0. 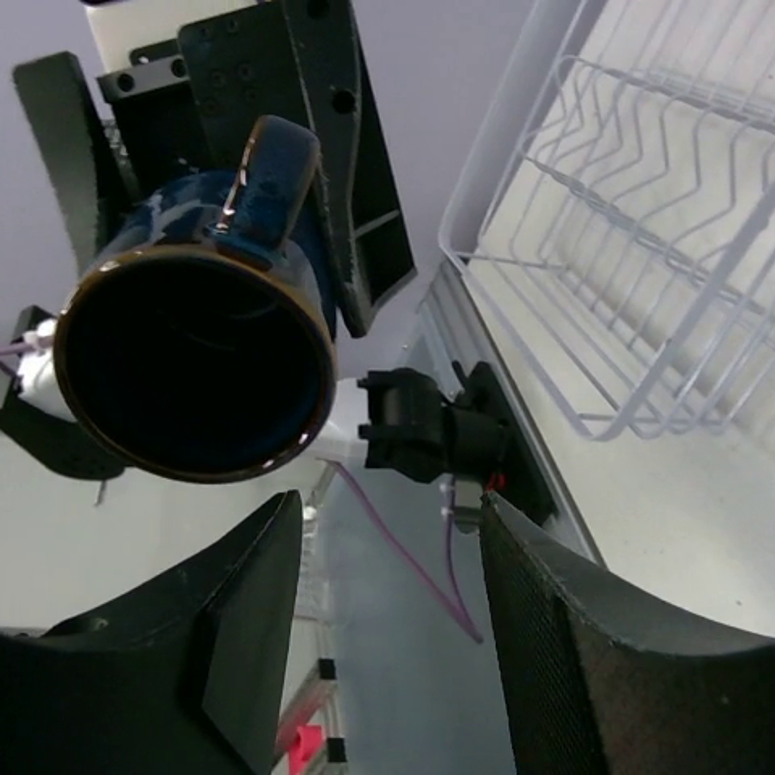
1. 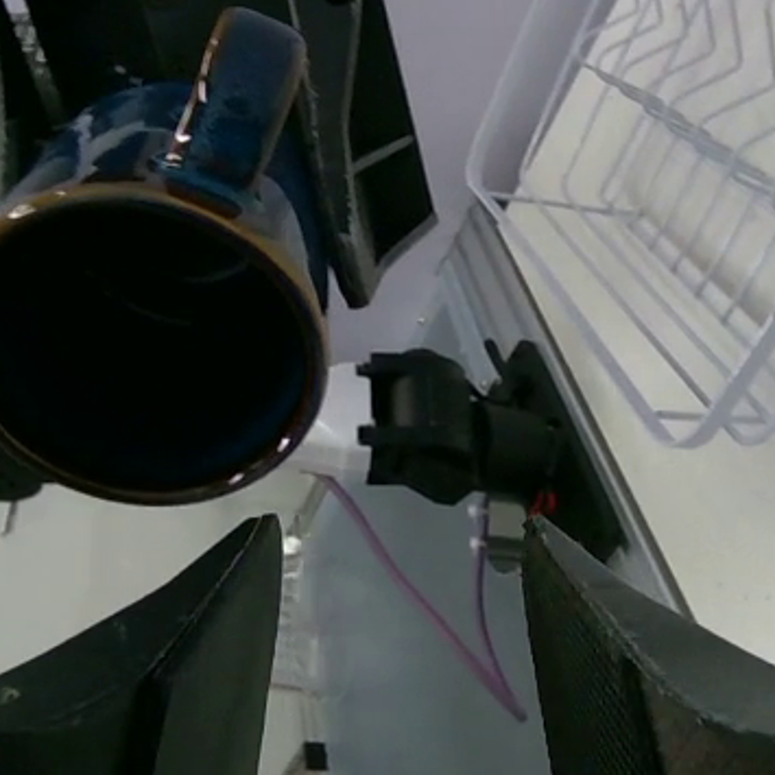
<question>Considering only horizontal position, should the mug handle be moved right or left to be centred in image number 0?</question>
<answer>right</answer>
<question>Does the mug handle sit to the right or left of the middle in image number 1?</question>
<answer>left</answer>
